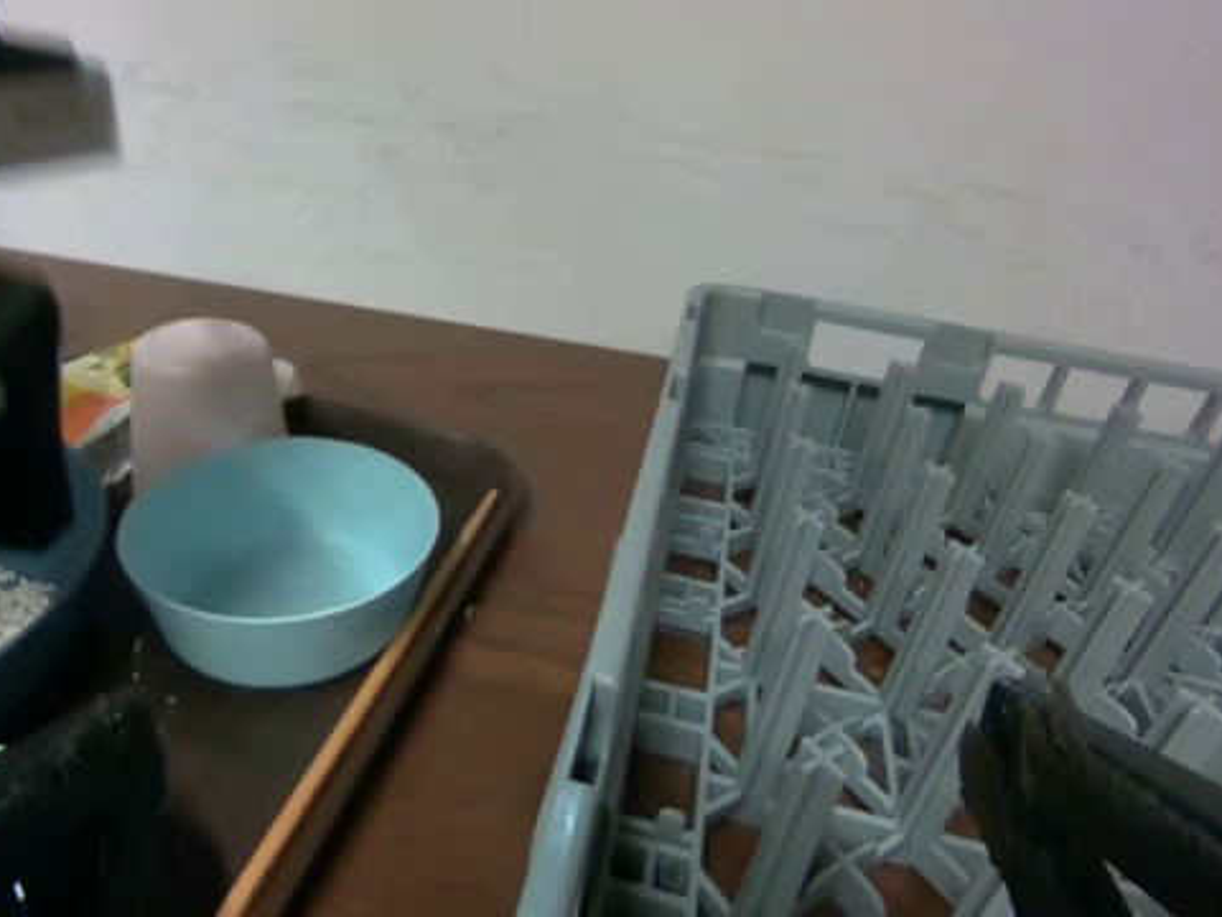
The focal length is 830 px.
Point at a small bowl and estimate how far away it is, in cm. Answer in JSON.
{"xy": [278, 536], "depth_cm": 37.2}
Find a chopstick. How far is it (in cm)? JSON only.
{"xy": [278, 864], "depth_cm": 24.2}
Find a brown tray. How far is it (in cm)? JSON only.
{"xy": [243, 734], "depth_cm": 28.3}
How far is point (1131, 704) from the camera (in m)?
0.33
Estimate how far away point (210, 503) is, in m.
0.35
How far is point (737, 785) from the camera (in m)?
0.28
